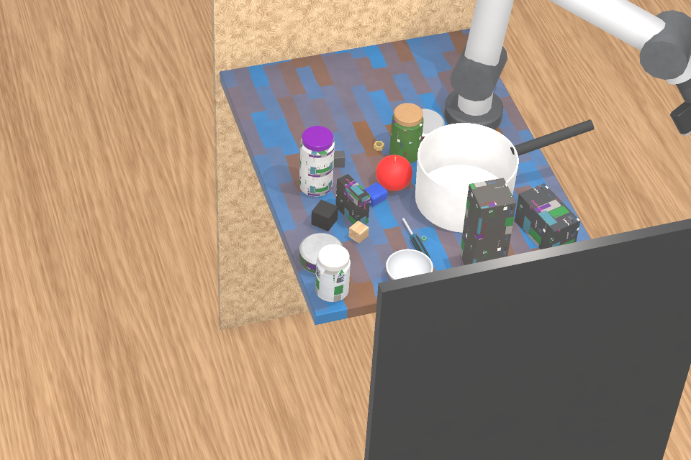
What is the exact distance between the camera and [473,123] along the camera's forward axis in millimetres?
3507

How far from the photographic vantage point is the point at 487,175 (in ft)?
11.296

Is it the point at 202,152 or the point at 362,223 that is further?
the point at 202,152

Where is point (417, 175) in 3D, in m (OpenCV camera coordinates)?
(0.143, -0.108, 3.342)

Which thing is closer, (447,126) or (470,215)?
(470,215)

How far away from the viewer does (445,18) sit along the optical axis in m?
3.731

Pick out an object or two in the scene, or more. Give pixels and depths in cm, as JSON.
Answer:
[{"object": "screwdriver", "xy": [416, 241], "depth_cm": 329.1}, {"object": "cube", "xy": [324, 215], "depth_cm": 329.8}]

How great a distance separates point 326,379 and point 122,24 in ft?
4.889

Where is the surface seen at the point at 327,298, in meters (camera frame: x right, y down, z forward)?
(-0.035, 0.130, 3.180)

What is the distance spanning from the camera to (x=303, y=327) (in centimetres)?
427.8

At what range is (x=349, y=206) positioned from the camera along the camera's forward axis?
130.60 inches

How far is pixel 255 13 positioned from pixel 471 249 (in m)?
0.746

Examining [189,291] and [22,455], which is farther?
[189,291]

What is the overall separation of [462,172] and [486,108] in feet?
0.540

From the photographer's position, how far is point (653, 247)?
2.736m

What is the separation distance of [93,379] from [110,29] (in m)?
1.346

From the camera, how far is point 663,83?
499.3cm

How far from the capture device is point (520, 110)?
4.884 meters
